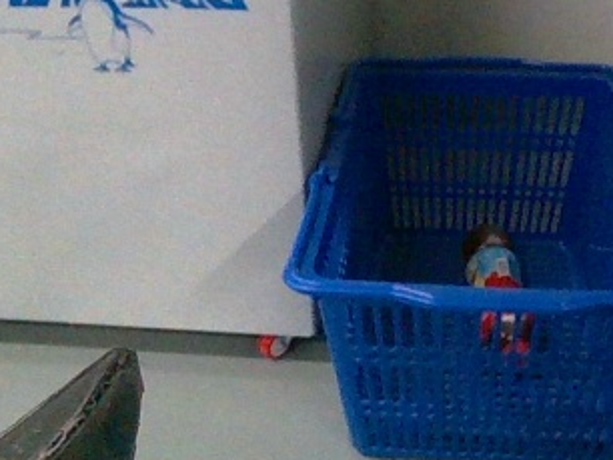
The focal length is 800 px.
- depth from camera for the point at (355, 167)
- 83.3 centimeters
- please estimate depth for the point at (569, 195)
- 97.7 centimeters
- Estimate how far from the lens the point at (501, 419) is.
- 74.2 centimeters
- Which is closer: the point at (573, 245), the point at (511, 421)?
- the point at (511, 421)
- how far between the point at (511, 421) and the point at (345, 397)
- 15.8 centimeters
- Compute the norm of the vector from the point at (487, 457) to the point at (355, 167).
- 32.1 centimeters
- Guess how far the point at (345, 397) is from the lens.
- 75.3 centimeters
